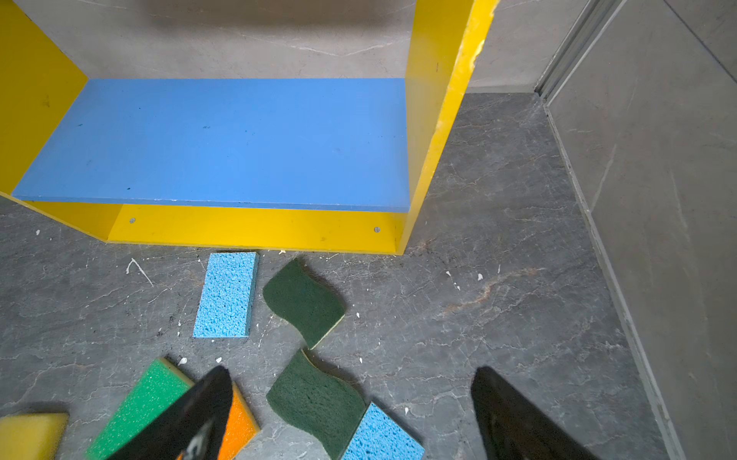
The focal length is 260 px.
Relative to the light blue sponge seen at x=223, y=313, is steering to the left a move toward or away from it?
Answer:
toward
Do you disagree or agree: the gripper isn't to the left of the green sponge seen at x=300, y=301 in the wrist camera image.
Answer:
agree
